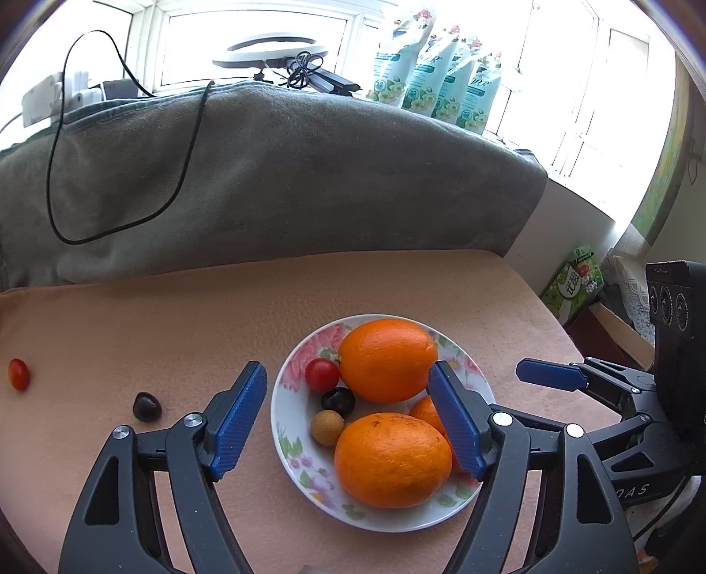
What depth does the camera see the spot at pixel x=272, y=133 at (cm)?
19
What distance separates the grey cushion located at x=264, y=176 from the camera (cm)?
21
Out of the dark plum-like fruit located at x=337, y=399 and the peach cloth located at x=154, y=318, which one is the farther away?
peach cloth
Measure the straight-line distance from the grey cushion located at x=264, y=176 to the green box located at x=573, y=287. I need it in cm.
79
I'm wondering how far the dark plum-like fruit located at x=337, y=399 is from the spot at pixel x=537, y=145. I need it in cm.
179
Camera distance of the longan located at x=328, y=427 (cm)?
16
How far into the scene is the cherry tomato located at x=321, y=375, counting from the camera (cm)?
19
distance camera the flowered plate located at x=282, y=424
I need it in cm.
16
